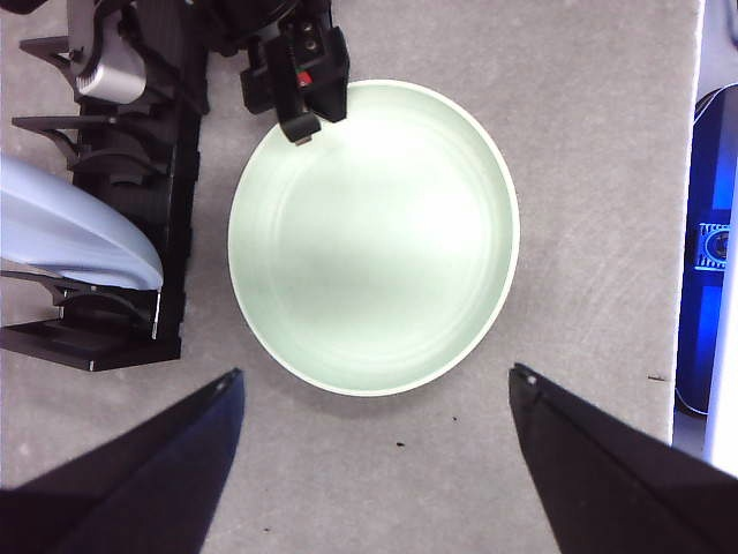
Prompt: How far is the spot at pixel [664, 137] from me, looking through this camera?
[A] 17.6 inches
[B] 11.5 inches
Response: [B] 11.5 inches

Prompt: Say the depth of the spot at pixel [147, 436].
[A] 3.7 inches
[B] 2.1 inches
[C] 1.2 inches
[D] 0.7 inches
Response: [A] 3.7 inches

Prompt: Could you tell me how far apart the spot at pixel [664, 137] and the spot at pixel [403, 246] really are?
[A] 32.6 inches
[B] 19.0 inches
[C] 11.0 inches
[D] 6.4 inches
Response: [D] 6.4 inches

Prompt: Find the difference in distance from the camera, the spot at pixel [227, 334] versus the spot at pixel [432, 435].
[A] 2.5 inches
[B] 1.5 inches
Response: [A] 2.5 inches

Prompt: Relative to the camera, is the spot at pixel [403, 246] farther off than the spot at pixel [127, 481]?
[A] Yes
[B] No
Response: [A] Yes

Prompt: For the log: distance between the spot at pixel [385, 229] and the spot at pixel [432, 435]?
[A] 14.9 inches
[B] 24.5 inches
[C] 5.5 inches
[D] 9.0 inches
Response: [C] 5.5 inches

Prompt: From where this photo was taken, how far away is the spot at pixel [385, 229]?
[A] 6.6 inches
[B] 13.8 inches
Response: [B] 13.8 inches

